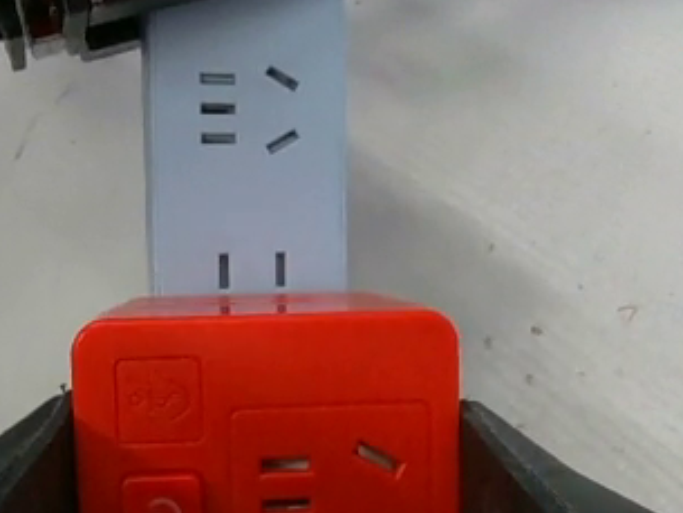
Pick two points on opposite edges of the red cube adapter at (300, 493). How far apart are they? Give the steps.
Real size: about 5.5 cm
Opposite edges: (81, 498), (455, 490)
Size in the image = sqrt((455 - 81)^2 + (498 - 490)^2) = 374 px
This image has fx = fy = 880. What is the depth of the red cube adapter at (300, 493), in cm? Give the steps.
Depth = focal length * real size / size in the image = 880 * 5.5 / 374 = 12.9 cm
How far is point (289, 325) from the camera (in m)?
0.13
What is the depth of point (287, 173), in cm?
18.9
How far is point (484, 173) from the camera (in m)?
0.30
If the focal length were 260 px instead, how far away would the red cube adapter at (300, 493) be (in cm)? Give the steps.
Depth = focal length * real size / size in the image = 260 * 5.5 / 374 = 3.8 cm
